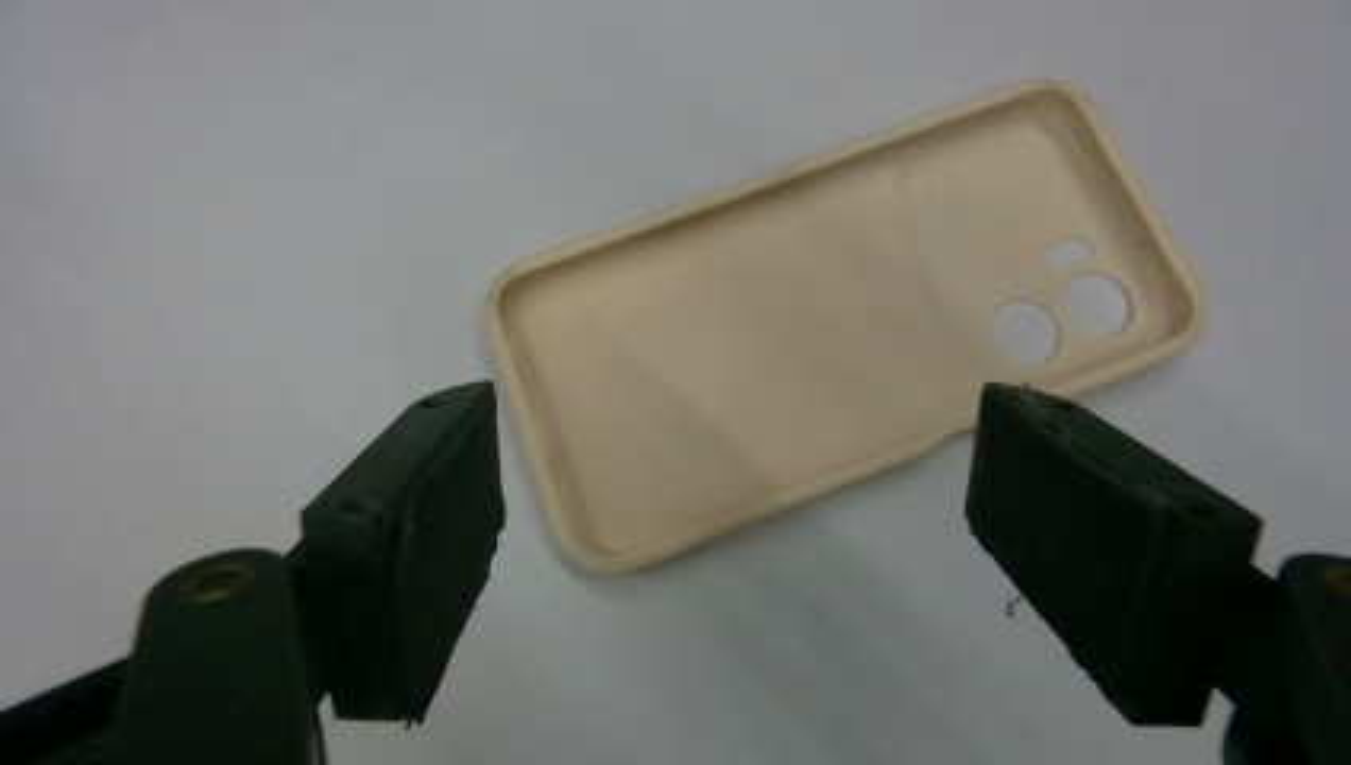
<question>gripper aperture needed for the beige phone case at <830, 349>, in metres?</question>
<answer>About 0.081 metres, judging by the image.</answer>
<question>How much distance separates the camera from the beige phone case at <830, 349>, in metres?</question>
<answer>Maybe 0.177 metres.</answer>
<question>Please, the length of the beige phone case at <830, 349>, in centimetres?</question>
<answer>It's 17.1 centimetres long.</answer>
